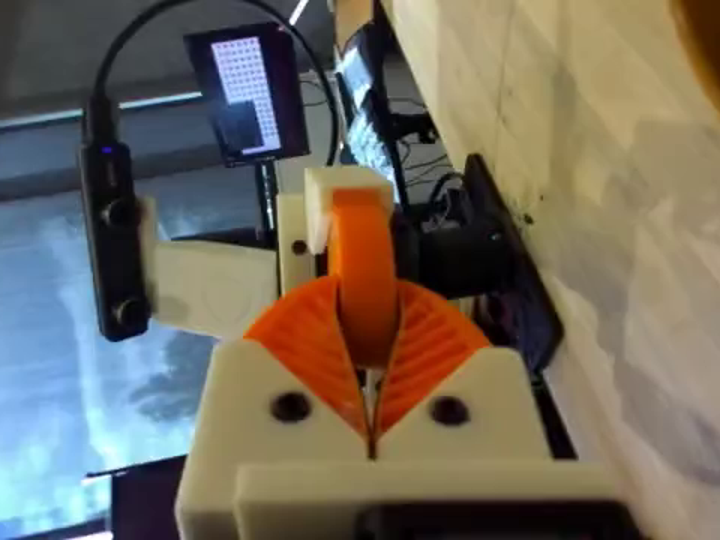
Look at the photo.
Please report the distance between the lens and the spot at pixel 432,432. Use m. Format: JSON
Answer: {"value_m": 0.13}
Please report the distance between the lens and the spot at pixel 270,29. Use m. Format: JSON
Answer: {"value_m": 1.94}
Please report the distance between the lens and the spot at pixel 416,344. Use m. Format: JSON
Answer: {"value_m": 0.16}
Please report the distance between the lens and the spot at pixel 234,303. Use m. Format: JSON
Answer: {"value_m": 0.33}
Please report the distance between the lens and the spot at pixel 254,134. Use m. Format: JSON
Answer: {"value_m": 2.29}
